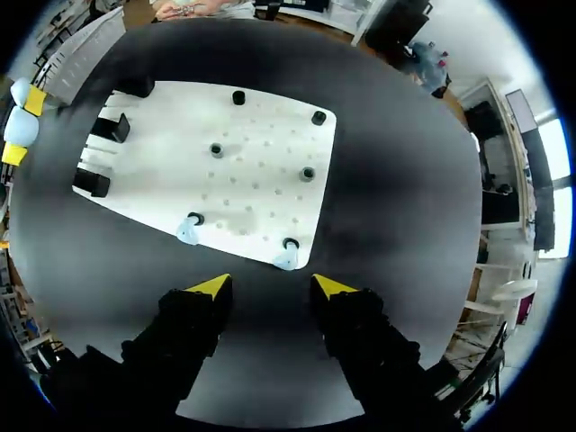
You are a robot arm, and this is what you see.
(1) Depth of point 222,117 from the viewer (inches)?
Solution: ~6.4 in
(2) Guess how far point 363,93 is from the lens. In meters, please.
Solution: ~0.193 m
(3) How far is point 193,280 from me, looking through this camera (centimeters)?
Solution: ~15.3 cm
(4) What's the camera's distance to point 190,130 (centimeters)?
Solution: ~15.8 cm
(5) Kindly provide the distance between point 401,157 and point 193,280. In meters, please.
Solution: ~0.264 m
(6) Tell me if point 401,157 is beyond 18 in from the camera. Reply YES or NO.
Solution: NO
